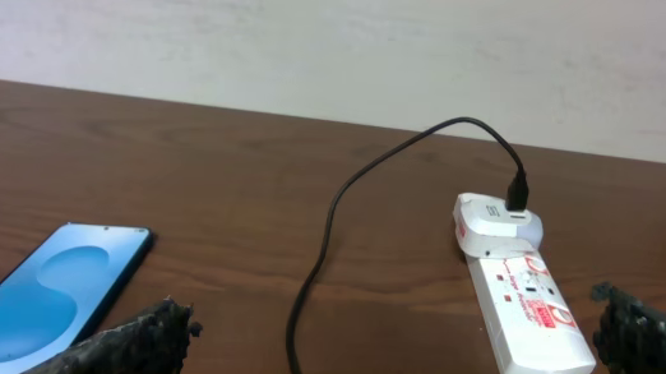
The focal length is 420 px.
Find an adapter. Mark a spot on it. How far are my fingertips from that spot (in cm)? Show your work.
Where the fingertips would meet: at (383, 339), depth ≈ 9.5 cm
Adapter: at (498, 220), depth ≈ 32.9 cm
Ahead = object depth - fingertip depth = 32.9 - 9.5 = 23.4 cm
Right of the fingertips ≈ 9.1 cm
Down from the fingertips ≈ -0.9 cm
Straight-line distance = sqrt(ahead^2 + right^2 + down^2) = sqrt(23.4^2 + 9.1^2 + (-0.9)^2) = 25.1 cm
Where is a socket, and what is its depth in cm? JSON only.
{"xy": [528, 317], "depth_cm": 28.4}
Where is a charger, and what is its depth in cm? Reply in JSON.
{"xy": [324, 253], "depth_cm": 35.1}
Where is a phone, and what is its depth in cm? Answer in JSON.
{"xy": [56, 284], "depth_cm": 28.1}
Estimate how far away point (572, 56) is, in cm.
55.8
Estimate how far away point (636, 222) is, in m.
0.47
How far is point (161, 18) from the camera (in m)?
0.53
